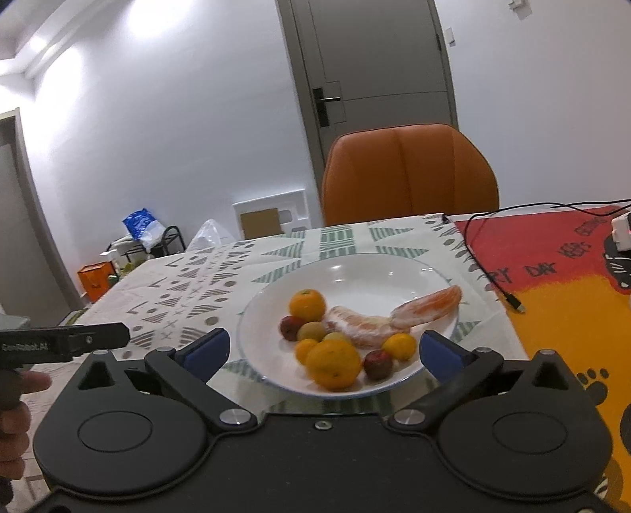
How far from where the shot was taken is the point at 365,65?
138.8cm

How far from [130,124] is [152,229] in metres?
0.765

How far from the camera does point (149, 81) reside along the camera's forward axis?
1475 mm

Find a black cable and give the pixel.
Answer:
(513, 301)

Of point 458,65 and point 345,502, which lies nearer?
point 345,502

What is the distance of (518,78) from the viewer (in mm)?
740

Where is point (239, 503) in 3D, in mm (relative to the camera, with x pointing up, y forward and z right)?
(-38, 33, -12)

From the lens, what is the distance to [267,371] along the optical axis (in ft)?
0.760

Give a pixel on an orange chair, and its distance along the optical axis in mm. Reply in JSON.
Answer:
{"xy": [410, 174], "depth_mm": 764}

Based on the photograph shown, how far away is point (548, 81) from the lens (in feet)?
1.907

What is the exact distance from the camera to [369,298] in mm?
323

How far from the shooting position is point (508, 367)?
0.073 metres

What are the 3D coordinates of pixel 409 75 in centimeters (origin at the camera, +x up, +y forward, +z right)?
(101.5, 138.2, 52.1)

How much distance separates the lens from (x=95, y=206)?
6.219 feet

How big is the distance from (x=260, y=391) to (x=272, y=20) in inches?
71.84

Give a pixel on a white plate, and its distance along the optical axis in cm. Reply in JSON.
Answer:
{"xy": [354, 271], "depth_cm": 34.5}

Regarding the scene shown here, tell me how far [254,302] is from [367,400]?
158 mm

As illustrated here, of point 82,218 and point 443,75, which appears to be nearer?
point 443,75

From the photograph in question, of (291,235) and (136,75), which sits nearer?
(291,235)

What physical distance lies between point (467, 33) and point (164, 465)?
161.1cm
